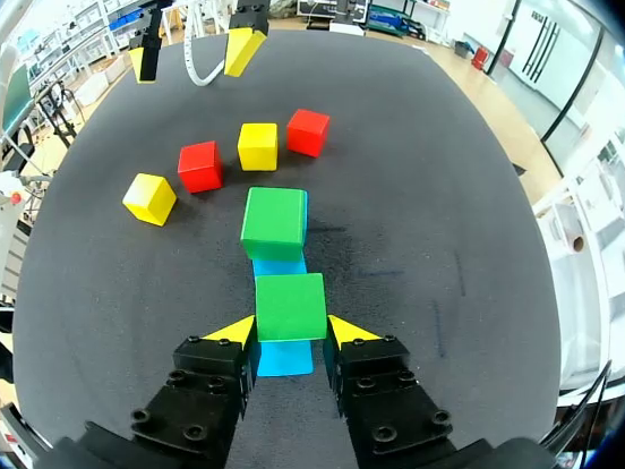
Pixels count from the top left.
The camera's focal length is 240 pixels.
How wide should I open the fingers to get around the green cube at <289, 301>?
2.8 centimeters
What's nearer the camera in this picture, the solid red cube at <307, 126> or the yellow cube at <148, 199>?
The yellow cube
